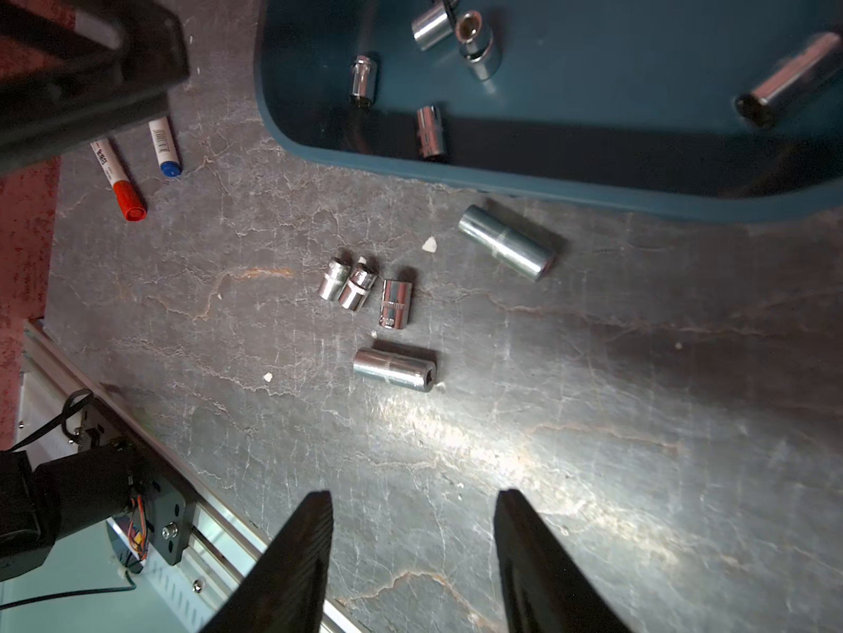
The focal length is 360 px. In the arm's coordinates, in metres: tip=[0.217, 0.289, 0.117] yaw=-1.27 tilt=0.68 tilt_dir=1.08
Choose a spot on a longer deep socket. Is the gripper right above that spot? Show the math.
Longer deep socket: at (409, 372)
Spot straight below the gripper: (507, 414)
Error right in the image: about -0.051 m
Error up in the image: about 0.019 m
Image right, in the arm's axes = (cos(yaw), sin(yaw)) = (cos(-1.27), sin(-1.27)) = (0.296, -0.955)
Image up, in the arm's axes = (-sin(yaw), cos(yaw)) = (0.955, 0.296)
Move = error right * image right + error up * image up = -0.051 * (0.296, -0.955) + 0.019 * (0.955, 0.296) = (0.003, 0.054) m
Target = tip + move = (0.217, 0.289) + (0.003, 0.054) = (0.220, 0.343) m
Length of the move = sqrt(0.003^2 + 0.054^2) = 0.054 m
Lined up (within 0.02 m)? 0.054 >= 0.02, so no
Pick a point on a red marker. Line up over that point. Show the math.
Red marker: at (131, 207)
Spot straight below the gripper: (507, 414)
Error right in the image: about -0.345 m
Error up in the image: about 0.139 m
Image right, in the arm's axes = (cos(yaw), sin(yaw)) = (cos(-1.27), sin(-1.27)) = (0.296, -0.955)
Image up, in the arm's axes = (-sin(yaw), cos(yaw)) = (0.955, 0.296)
Move = error right * image right + error up * image up = -0.345 * (0.296, -0.955) + 0.139 * (0.955, 0.296) = (0.031, 0.371) m
Target = tip + move = (0.217, 0.289) + (0.031, 0.371) = (0.248, 0.660) m
Length of the move = sqrt(0.031^2 + 0.371^2) = 0.372 m
Lined up before moving (within 0.02 m)? 0.372 >= 0.02, so no
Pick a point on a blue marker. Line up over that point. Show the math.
Blue marker: at (163, 137)
Spot straight below the gripper: (507, 414)
Error right in the image: about -0.295 m
Error up in the image: about 0.191 m
Image right, in the arm's axes = (cos(yaw), sin(yaw)) = (cos(-1.27), sin(-1.27)) = (0.296, -0.955)
Image up, in the arm's axes = (-sin(yaw), cos(yaw)) = (0.955, 0.296)
Move = error right * image right + error up * image up = -0.295 * (0.296, -0.955) + 0.191 * (0.955, 0.296) = (0.095, 0.338) m
Target = tip + move = (0.217, 0.289) + (0.095, 0.338) = (0.312, 0.627) m
Length of the move = sqrt(0.095^2 + 0.338^2) = 0.351 m
Lined up before moving (within 0.02 m)? 0.351 >= 0.02, so no
